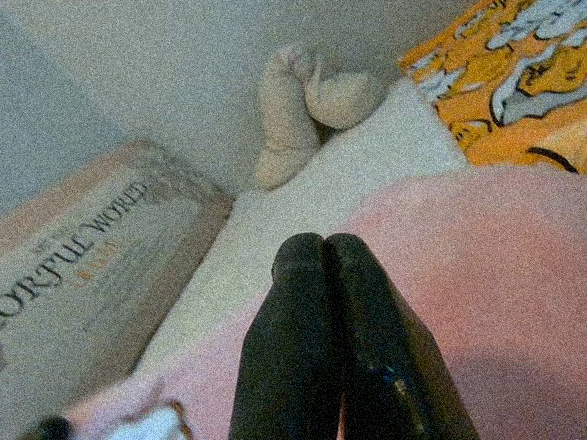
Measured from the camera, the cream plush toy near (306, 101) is 108.8 centimeters away.
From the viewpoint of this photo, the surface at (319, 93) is 105.4 centimeters away.
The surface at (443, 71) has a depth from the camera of 83.4 centimeters.
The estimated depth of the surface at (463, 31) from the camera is 93.0 centimeters.
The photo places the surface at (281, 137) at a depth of 112.2 centimeters.
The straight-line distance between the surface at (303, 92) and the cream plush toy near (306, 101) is 2.8 centimeters.
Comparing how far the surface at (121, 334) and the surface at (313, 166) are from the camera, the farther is the surface at (313, 166).
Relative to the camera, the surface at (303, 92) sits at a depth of 107.9 centimeters.
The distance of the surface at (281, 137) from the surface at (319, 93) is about 17.4 centimeters.
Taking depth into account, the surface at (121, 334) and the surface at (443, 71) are 97.4 centimeters apart.
